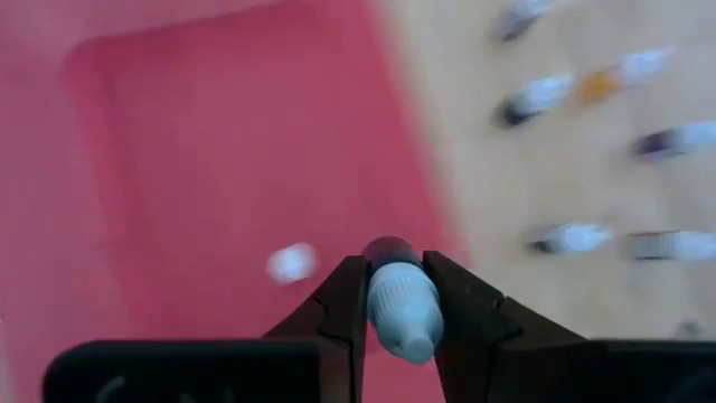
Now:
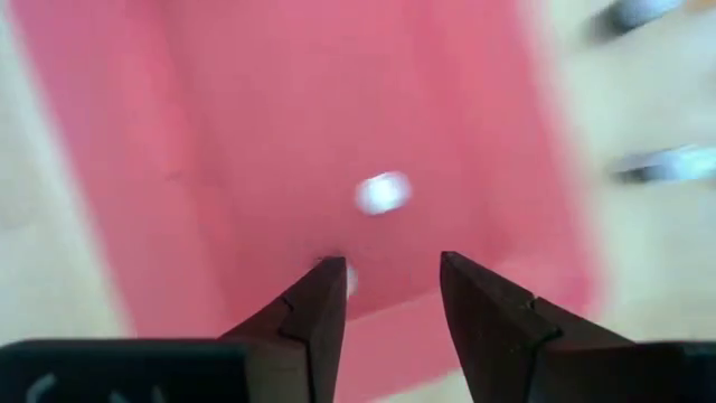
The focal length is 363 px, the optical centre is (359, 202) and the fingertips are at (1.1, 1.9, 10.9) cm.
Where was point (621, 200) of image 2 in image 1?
[534, 269]
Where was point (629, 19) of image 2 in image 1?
[523, 110]
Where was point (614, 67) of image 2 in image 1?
[517, 150]
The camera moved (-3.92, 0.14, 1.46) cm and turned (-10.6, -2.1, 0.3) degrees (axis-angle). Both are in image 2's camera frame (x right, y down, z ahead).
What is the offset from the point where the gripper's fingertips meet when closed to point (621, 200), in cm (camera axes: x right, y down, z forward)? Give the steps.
Match in image 1: (534, 269)
Lens distortion: small
Corrected for the turn = (534, 269) rotated by (10.6, 2.1, -0.3) degrees = (548, 201)
Parallax in x = 548 - 621 = -73 px
Pixels from centre = 548 - 359 = 189 px
Depth = (focal length * move right - pixels from centre * move ahead) / parallax = (363 * (-3.92) - 189 * 1.46) / (-73) = (-1422.96 - 275.94) / (-73) = -1698.9 / (-73) = 23.3 cm
Right of the camera ~ 17.0 cm
Down from the camera ~ -0.1 cm
From the fingertips = (right, down, depth) - fingertips = (17.0, -0.1, 23.3) - (1.1, 1.9, 10.9) = (15.9, -2.0, 12.4) cm
Between the fingers? no
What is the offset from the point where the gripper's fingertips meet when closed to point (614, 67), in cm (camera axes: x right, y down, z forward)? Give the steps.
Match in image 1: (517, 150)
Lens distortion: small
Corrected for the turn = (517, 150) rotated by (10.6, 2.1, -0.3) degrees = (540, 76)
Parallax in x = 540 - 614 = -74 px
Pixels from centre = 540 - 359 = 181 px
Depth = (focal length * move right - pixels from centre * move ahead) / parallax = (363 * (-3.92) - 181 * 1.46) / (-74) = (-1422.96 - 264.26) / (-74) = -1687.22 / (-74) = 22.8 cm
Right of the camera ~ 16.3 cm
Down from the camera ~ -8.6 cm
From the fingertips = (right, down, depth) - fingertips = (16.3, -8.6, 22.8) - (1.1, 1.9, 10.9) = (15.2, -10.5, 11.9) cm
Between the fingers? no
